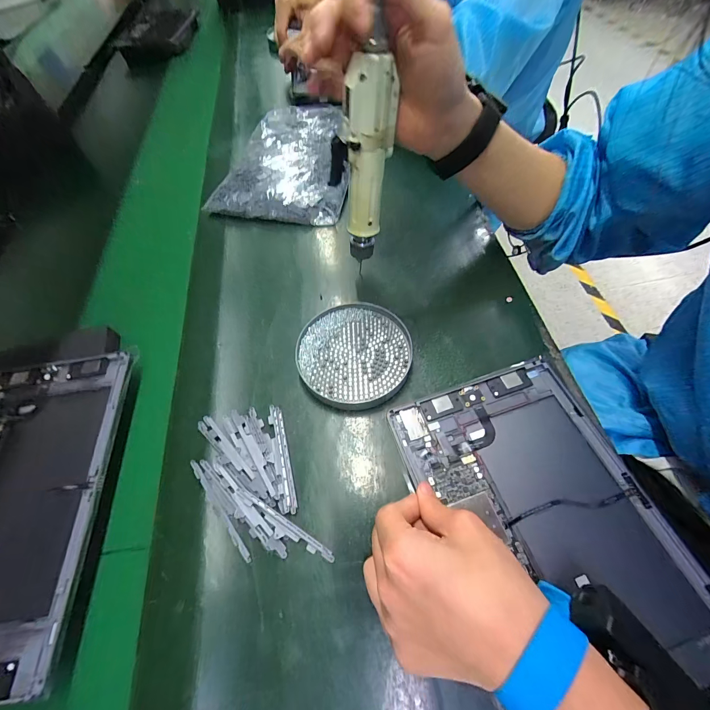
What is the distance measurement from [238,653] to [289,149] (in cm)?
56.6

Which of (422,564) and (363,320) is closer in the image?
(422,564)

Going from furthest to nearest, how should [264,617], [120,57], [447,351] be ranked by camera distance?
[120,57] → [447,351] → [264,617]

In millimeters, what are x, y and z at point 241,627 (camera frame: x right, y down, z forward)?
(-82, 198, 239)

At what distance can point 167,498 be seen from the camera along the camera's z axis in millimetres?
281

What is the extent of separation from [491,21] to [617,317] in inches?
41.60

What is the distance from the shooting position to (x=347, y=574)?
245 millimetres

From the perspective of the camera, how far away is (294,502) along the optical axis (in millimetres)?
268

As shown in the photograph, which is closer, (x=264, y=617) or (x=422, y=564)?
(x=422, y=564)

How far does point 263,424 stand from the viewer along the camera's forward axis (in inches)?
12.13

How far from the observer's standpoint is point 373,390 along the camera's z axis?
31.4 cm

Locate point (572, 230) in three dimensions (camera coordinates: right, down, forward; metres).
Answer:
(0.224, -0.128, 0.339)

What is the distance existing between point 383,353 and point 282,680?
0.26m

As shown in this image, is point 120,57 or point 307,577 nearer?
point 307,577

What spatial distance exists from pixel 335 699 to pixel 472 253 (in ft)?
1.44

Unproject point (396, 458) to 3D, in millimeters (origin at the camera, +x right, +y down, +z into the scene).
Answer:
(36, 91, 288)

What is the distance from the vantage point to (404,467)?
0.929 ft

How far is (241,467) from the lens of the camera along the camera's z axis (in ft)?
0.93

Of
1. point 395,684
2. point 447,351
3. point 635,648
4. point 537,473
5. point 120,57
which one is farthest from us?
point 120,57

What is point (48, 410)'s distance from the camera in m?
0.31

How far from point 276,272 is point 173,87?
720 mm

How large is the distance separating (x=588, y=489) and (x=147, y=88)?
1141 millimetres

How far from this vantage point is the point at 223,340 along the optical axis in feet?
1.18
